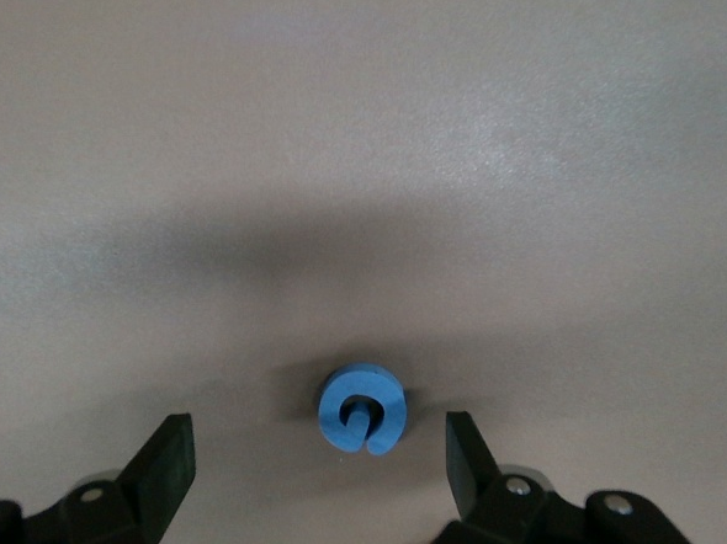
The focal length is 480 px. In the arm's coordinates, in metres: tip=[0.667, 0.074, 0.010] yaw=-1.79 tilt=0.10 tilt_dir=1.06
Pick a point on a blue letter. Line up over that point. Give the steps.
Blue letter: pixel (364, 409)
Where the gripper would land: (323, 413)
Error right in the picture ≈ 0.014 m
Error up in the picture ≈ 0.000 m
Picture right, in the arm's axes = (cos(yaw), sin(yaw)) = (cos(-1.79), sin(-1.79)) = (-0.217, -0.976)
Picture up, in the arm's axes = (-sin(yaw), cos(yaw)) = (0.976, -0.217)
Move = error right × picture right + error up × picture up = 0.014 × (-0.217, -0.976) + 0.000 × (0.976, -0.217) = (-0.003, -0.014) m
Goal = tip + move = (0.667, 0.074) + (-0.003, -0.014) = (0.664, 0.060) m
Length of the move = √((-0.003)² + (-0.014)²) = 0.014 m
Lined up before moving (within 0.02 m)? 0.014 < 0.02, so yes
